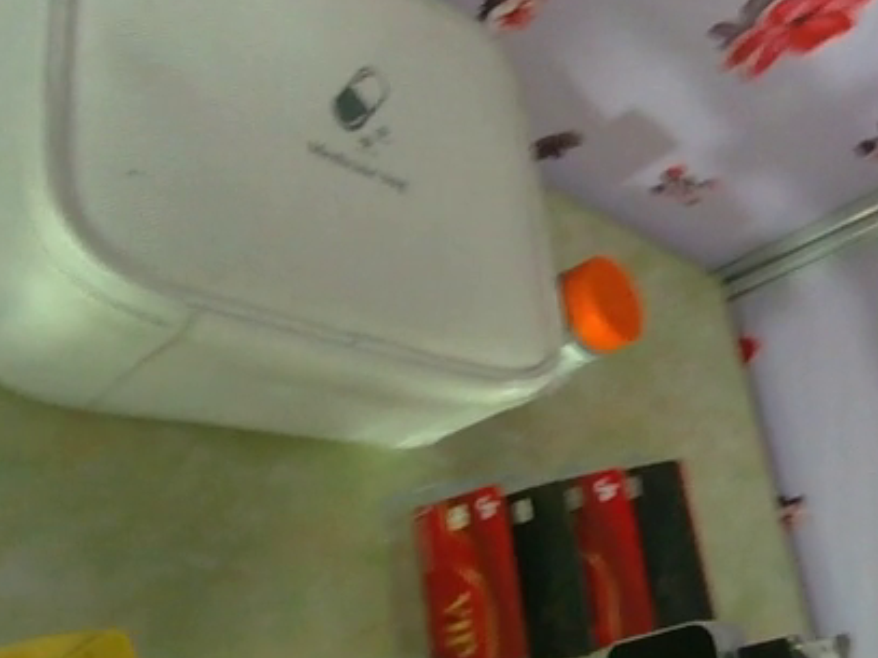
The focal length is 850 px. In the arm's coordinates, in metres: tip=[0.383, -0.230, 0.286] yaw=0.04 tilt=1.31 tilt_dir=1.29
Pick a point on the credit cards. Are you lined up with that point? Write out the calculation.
Credit cards: pixel (559, 564)
Going straight down, the gripper lands: left of the image
Offset right in the image: about 0.229 m
Offset up in the image: about 0.138 m
Image right, in the arm's axes = (cos(yaw), sin(yaw)) = (cos(0.04), sin(0.04)) = (0.999, 0.040)
Image up, in the arm's axes = (-sin(yaw), cos(yaw)) = (-0.040, 0.999)
Move = offset right * image right + offset up * image up = 0.229 * (0.999, 0.040) + 0.138 * (-0.040, 0.999) = (0.223, 0.147) m
Goal = tip + move = (0.383, -0.230) + (0.223, 0.147) = (0.606, -0.083) m
Length of the move = sqrt(0.223^2 + 0.147^2) = 0.267 m
Lined up (within 0.02 m)? 0.267 >= 0.02, so no
